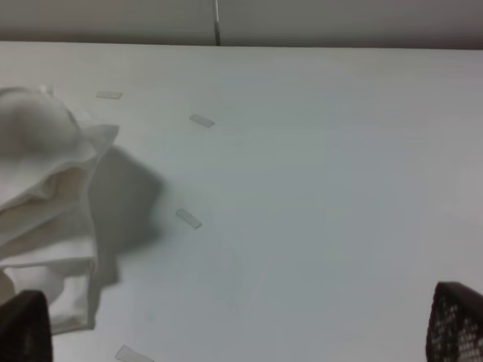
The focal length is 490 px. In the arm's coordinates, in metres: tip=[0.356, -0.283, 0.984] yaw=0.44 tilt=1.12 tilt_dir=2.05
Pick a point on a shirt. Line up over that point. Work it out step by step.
Shirt: at (26, 188)
Going straight down, the gripper lands: below the picture
Error right in the picture ≈ -0.145 m
Error up in the picture ≈ 0.171 m
Picture right, in the arm's axes = (cos(yaw), sin(yaw)) = (cos(0.44), sin(0.44)) = (0.905, 0.426)
Picture up, in the arm's axes = (-sin(yaw), cos(yaw)) = (-0.426, 0.905)
Move = error right × picture right + error up × picture up = -0.145 × (0.905, 0.426) + 0.171 × (-0.426, 0.905) = (-0.204, 0.093) m
Goal = tip + move = (0.356, -0.283) + (-0.204, 0.093) = (0.152, -0.190) m
Distance to move = √((-0.204)² + 0.093²) = 0.224 m
Lined up before moving (within 0.02 m)? 0.224 ≥ 0.02, so no
